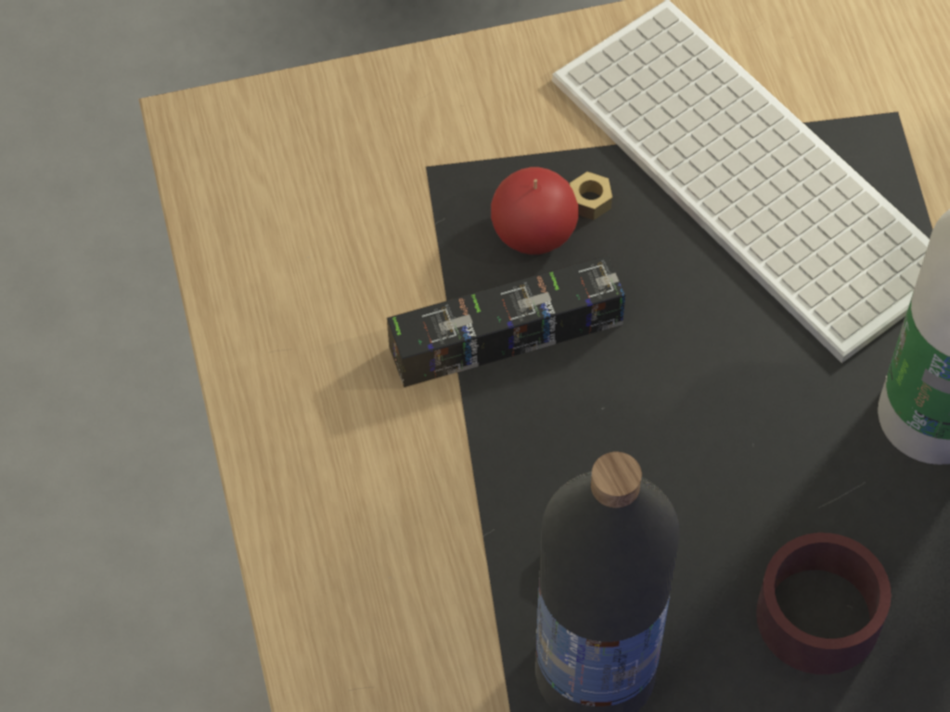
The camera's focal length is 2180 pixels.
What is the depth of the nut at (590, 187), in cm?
184.8
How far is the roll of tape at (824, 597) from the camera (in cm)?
157.7
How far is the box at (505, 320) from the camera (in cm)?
170.6
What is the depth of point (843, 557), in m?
1.599
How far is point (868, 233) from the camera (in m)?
1.760
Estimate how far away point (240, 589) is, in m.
2.351
